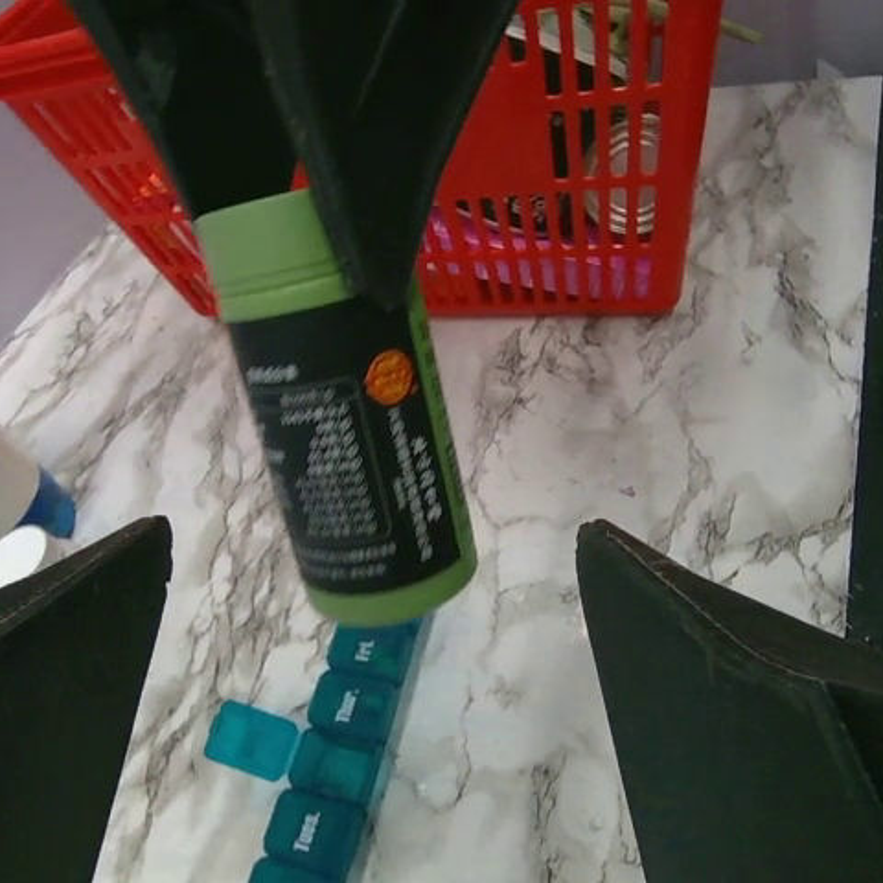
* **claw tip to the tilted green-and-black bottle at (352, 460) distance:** 0.03 m
